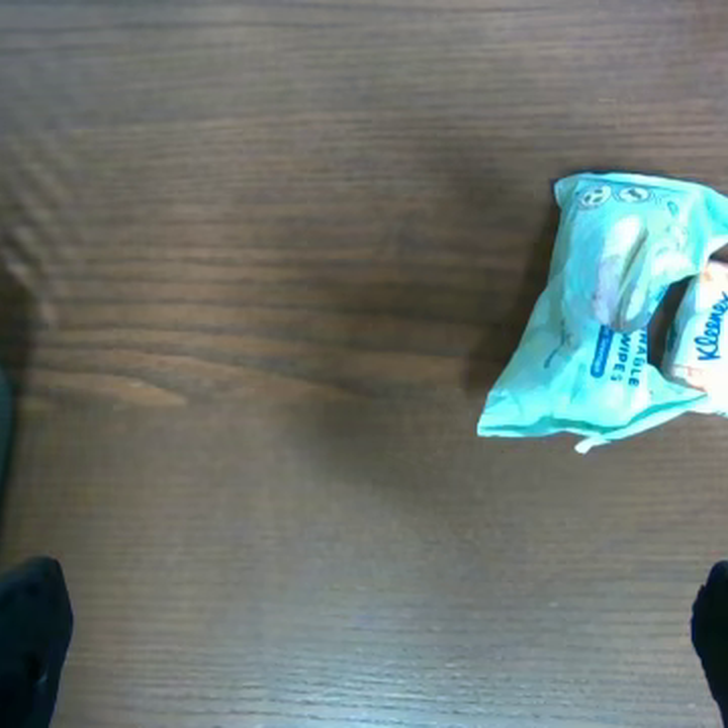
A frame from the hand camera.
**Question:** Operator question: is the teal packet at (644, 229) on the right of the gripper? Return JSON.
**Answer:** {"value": true}

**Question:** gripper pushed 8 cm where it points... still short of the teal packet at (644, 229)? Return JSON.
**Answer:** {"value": true}

